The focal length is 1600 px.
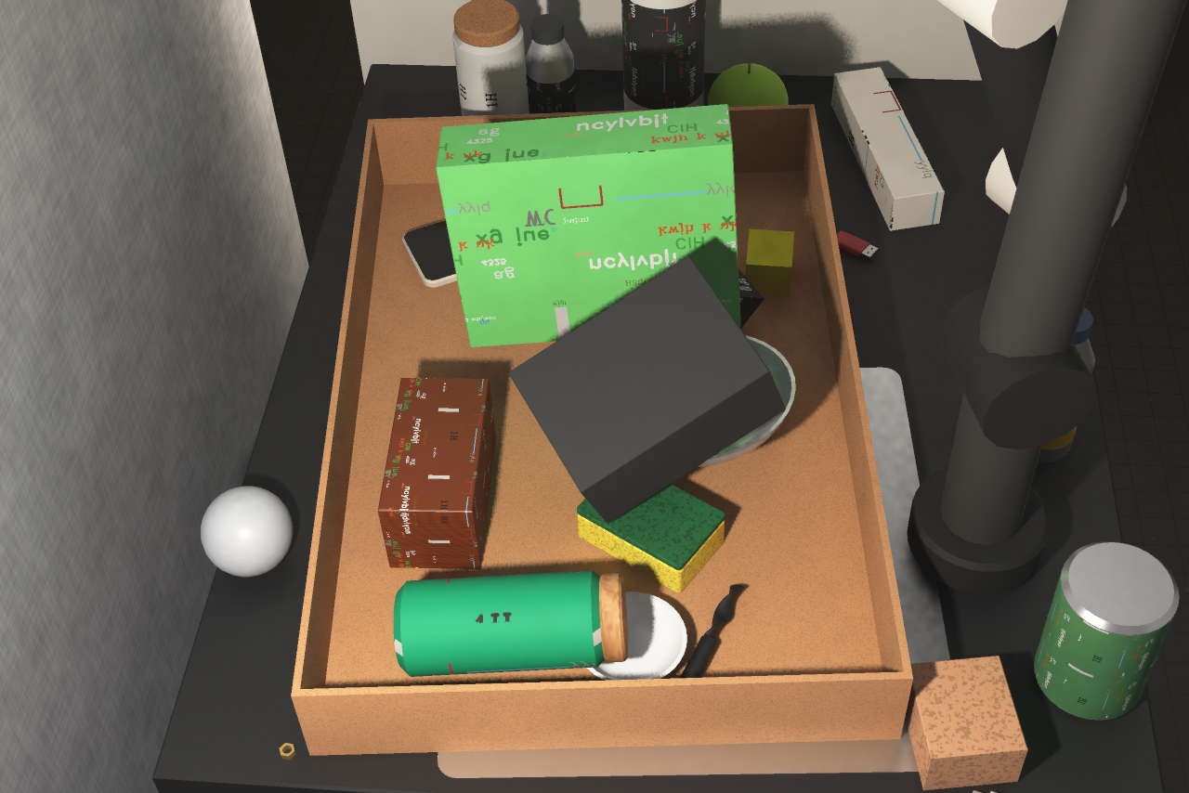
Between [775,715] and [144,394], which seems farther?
[144,394]

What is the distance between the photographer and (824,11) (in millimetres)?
1526

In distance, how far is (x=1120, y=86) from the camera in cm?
85.0

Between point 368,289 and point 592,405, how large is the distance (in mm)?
343

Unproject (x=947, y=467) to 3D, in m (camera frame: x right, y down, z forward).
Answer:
(0.273, 0.055, 1.238)

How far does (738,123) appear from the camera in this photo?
1436mm

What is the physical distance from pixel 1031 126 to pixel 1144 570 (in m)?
0.302

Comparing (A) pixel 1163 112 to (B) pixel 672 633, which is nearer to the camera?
(B) pixel 672 633

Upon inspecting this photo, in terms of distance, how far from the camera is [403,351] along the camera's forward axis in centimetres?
133.7

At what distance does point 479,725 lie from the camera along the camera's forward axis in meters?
1.059

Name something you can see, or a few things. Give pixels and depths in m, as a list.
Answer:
- jar [510, 623]: 1.055 m

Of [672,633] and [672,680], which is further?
[672,633]

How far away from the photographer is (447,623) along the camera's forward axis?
3.473 feet

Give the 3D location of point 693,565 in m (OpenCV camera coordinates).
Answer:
(0.072, 0.122, 1.156)

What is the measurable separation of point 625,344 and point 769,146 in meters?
0.416

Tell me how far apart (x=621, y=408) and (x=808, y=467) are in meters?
0.209

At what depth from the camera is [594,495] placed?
109.8 centimetres

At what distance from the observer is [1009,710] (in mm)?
1042
